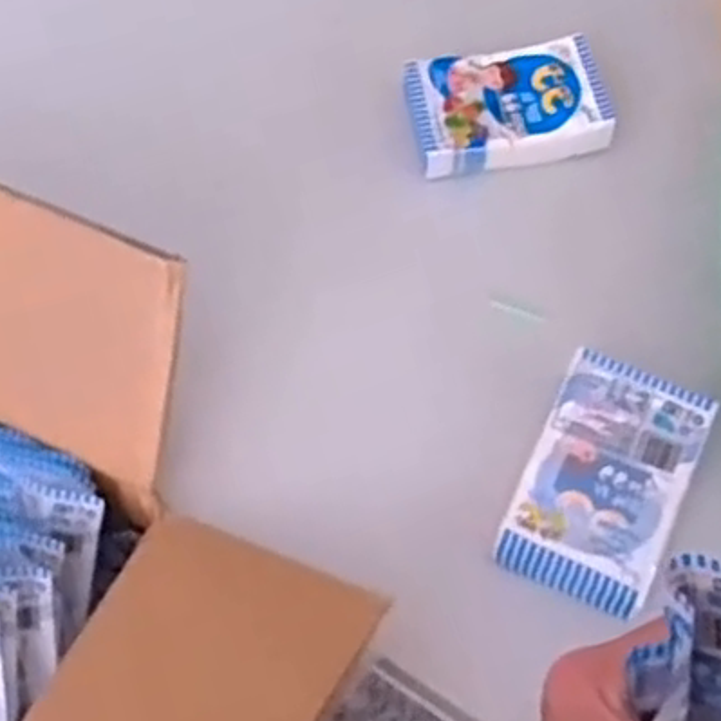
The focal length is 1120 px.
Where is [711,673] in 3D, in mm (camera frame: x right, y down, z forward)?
(112, 99, 365)

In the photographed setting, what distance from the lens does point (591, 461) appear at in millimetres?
526

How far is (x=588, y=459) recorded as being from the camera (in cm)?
52.7

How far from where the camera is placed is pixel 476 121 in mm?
609

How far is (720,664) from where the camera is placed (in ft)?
1.185

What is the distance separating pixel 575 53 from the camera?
2.049 ft

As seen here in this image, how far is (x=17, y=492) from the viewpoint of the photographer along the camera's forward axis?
1.742ft

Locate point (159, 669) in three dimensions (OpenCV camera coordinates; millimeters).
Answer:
(-82, 126, 478)

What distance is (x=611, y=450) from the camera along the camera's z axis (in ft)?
1.729

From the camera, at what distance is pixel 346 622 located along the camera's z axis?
45.1cm

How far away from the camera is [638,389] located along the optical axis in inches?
20.93
